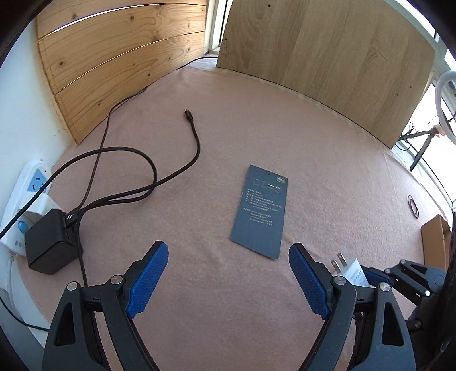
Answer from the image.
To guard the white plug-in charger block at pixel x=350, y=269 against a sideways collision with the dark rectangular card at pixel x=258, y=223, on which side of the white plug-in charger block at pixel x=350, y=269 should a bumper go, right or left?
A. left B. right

A. left

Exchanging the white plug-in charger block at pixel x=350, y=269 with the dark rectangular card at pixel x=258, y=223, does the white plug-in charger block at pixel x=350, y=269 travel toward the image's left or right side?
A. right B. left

B. left

